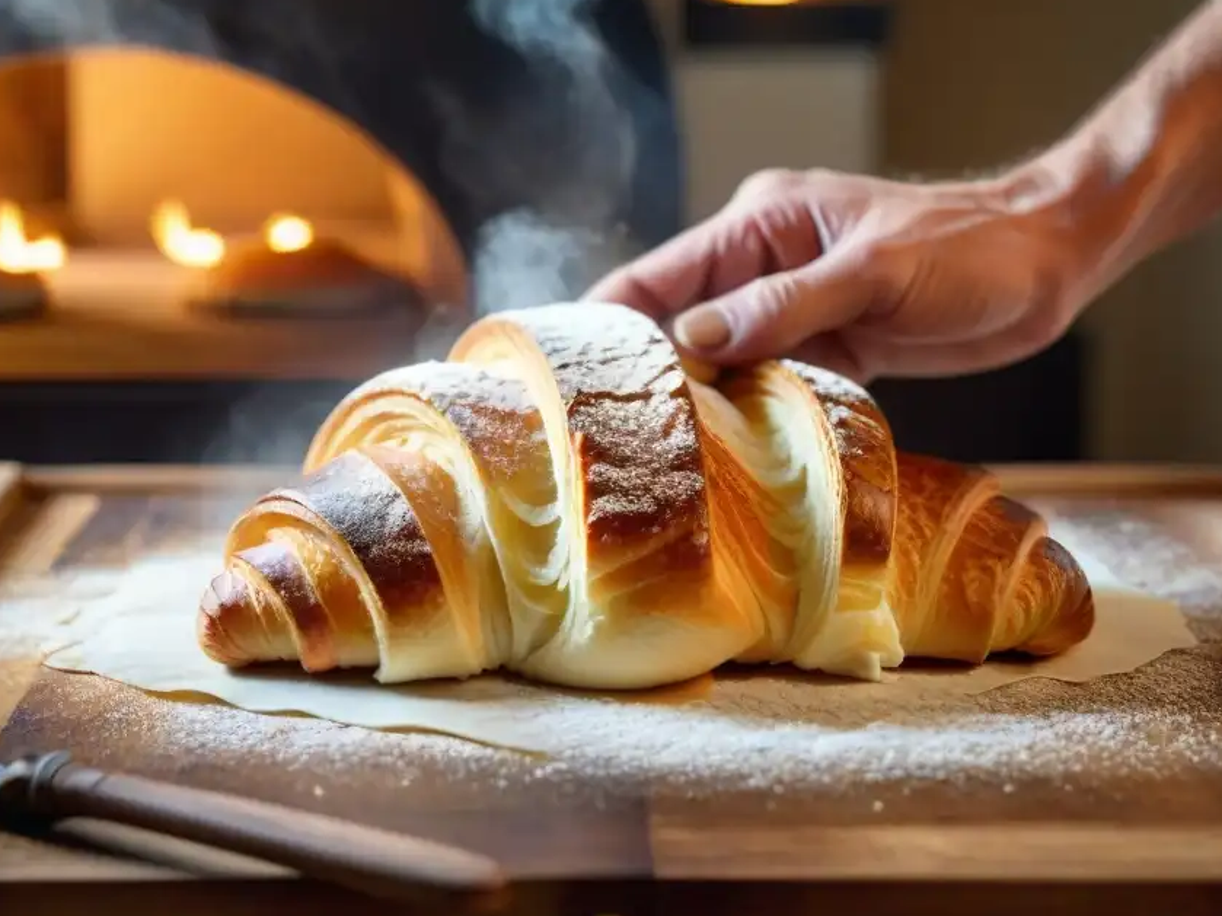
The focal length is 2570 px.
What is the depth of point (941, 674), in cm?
77.4
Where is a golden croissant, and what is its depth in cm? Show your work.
Location: (631, 527)
Edge pixels: (243, 513), (1071, 558)
Span in the image = sqrt((1071 - 243)^2 + (558 - 513)^2) = 829 px
Physical span: about 24.6 cm
Distance from the camera = focal length * physical span / span in the image = 2570 * 24.6 / 829 = 76.3 cm
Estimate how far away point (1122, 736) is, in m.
0.726
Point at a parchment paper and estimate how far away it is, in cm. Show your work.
Location: (510, 705)
Edge pixels: (45, 660), (1190, 642)
Span in the image = sqrt((1190 - 45)^2 + (660 - 642)^2) = 1145 px
Physical span: about 34.1 cm
Distance from the camera = focal length * physical span / span in the image = 2570 * 34.1 / 1145 = 76.5 cm
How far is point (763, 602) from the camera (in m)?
0.765
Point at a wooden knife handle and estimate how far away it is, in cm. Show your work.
Location: (254, 832)
Edge pixels: (3, 774), (504, 886)
Span in the image = sqrt((504 - 3)^2 + (886 - 774)^2) = 513 px
Physical span: about 12.8 cm
Distance from the camera = focal length * physical span / span in the image = 2570 * 12.8 / 513 = 64.1 cm
